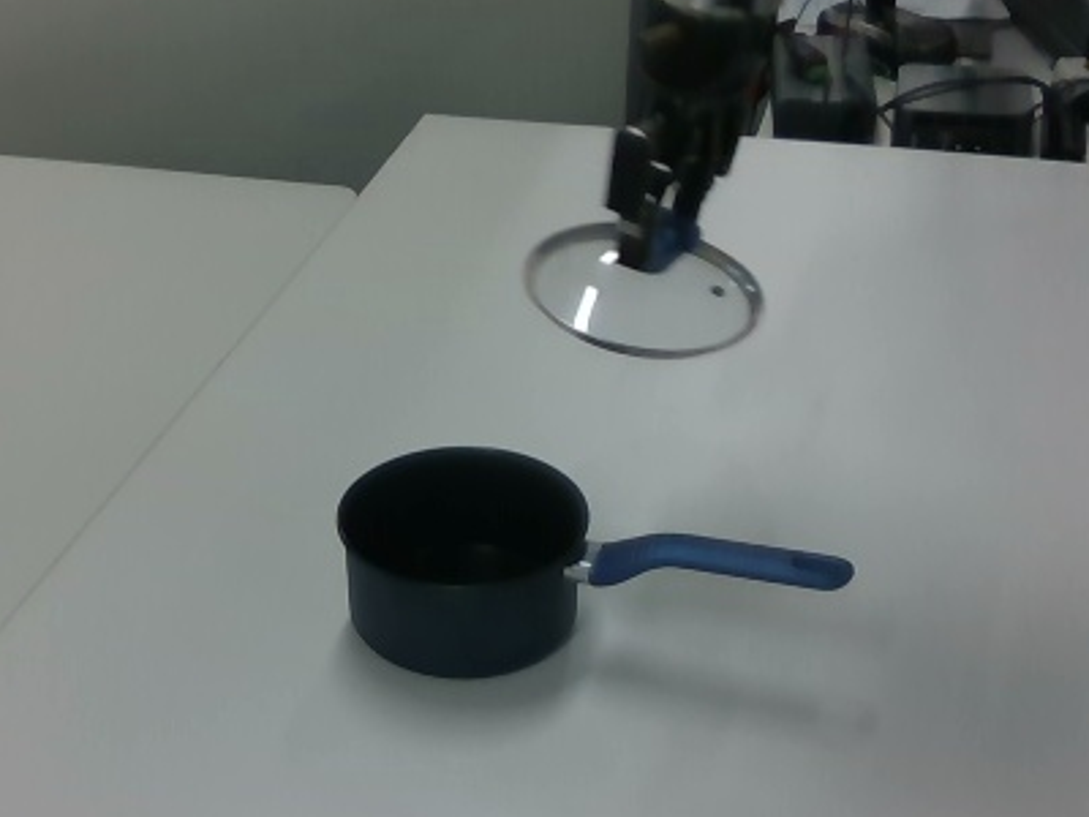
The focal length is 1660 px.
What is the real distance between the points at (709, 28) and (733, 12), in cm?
2.5
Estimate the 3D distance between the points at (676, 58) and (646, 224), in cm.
11.2
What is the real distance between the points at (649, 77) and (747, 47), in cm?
6.3
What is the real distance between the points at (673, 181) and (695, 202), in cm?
7.2
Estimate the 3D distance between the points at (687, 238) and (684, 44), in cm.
16.5
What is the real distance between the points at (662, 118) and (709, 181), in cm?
9.0
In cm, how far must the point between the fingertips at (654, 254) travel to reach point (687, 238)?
3.2
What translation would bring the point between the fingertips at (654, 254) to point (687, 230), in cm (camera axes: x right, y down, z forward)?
2.5, -1.9, 1.0
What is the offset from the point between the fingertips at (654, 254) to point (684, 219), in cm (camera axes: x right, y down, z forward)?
2.3, -2.7, 0.8
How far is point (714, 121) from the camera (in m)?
1.104
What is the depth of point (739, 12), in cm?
102.4
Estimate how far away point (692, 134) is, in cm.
108.8
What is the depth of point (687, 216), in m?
1.171
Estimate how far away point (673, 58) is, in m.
1.054
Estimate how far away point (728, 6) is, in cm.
102.1
